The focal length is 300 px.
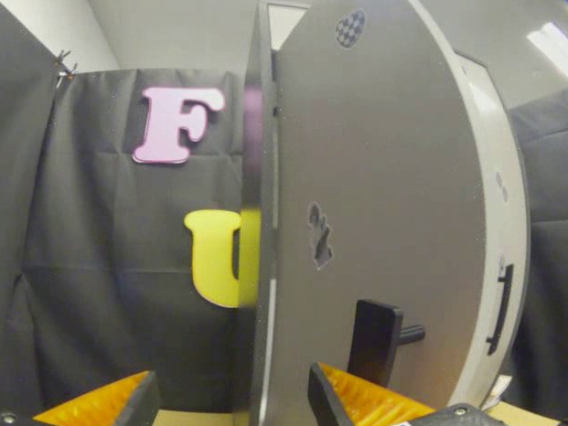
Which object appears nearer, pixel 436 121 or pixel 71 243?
pixel 436 121

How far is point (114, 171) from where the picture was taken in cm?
67.9

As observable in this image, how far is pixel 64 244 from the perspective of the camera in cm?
61.7

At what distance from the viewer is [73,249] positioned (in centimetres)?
62.3

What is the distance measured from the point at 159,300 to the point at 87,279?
0.211 m

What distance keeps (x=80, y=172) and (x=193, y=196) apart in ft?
1.111

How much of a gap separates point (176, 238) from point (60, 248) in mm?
337

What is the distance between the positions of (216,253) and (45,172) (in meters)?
0.572

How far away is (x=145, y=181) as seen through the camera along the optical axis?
70.0 centimetres

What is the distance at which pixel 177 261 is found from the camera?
0.693 meters

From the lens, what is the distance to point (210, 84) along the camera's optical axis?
2.679 feet

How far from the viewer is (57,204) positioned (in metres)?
0.624

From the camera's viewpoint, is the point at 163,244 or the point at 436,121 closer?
the point at 436,121

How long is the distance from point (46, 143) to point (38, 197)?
193 mm

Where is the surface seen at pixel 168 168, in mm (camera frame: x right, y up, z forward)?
(-299, 136, 718)

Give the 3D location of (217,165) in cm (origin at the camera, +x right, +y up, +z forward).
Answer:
(-17.5, 14.7, 75.6)

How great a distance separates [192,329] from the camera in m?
0.680

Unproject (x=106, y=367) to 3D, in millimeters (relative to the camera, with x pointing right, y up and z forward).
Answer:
(-484, -509, 608)

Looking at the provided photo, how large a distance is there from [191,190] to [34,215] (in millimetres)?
476

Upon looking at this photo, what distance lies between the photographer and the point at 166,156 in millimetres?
753

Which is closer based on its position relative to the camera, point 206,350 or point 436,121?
point 436,121
